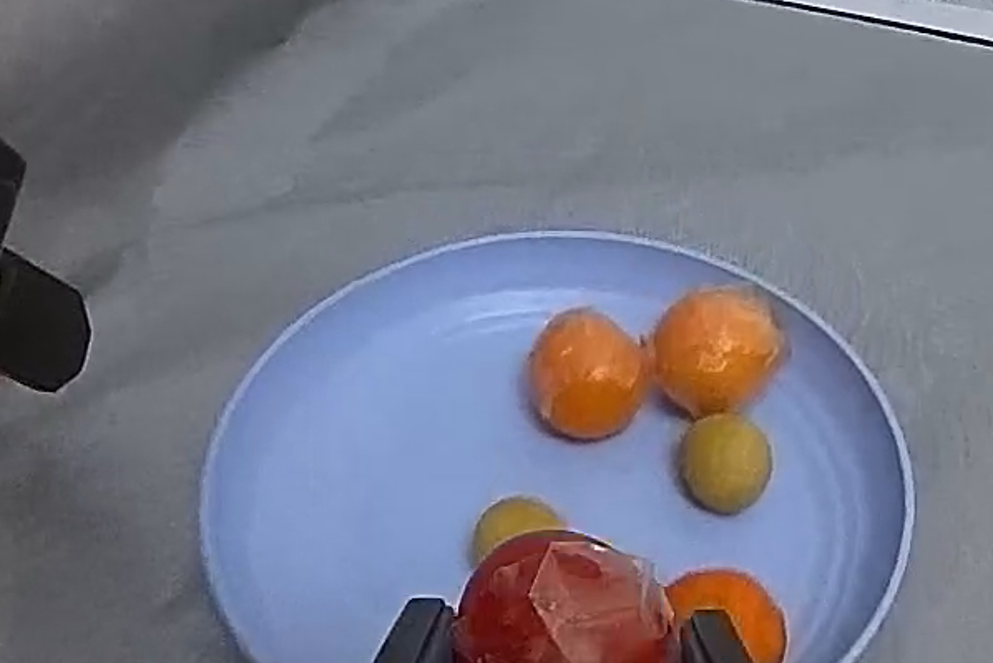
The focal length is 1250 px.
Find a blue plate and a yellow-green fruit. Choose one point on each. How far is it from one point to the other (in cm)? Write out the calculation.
Blue plate: at (377, 426), depth ≈ 37.7 cm
Yellow-green fruit: at (728, 449), depth ≈ 35.0 cm
Offset across the image ≈ 10.4 cm
Depth offset = 37.7 − 35.0 = 2.7 cm
Straight-line distance = √(offset across the image² + depth offset²) = √(10.4² + 2.7²) = 10.7 cm
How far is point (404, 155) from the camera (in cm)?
48.9
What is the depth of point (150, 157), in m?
0.45
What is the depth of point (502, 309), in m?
0.41
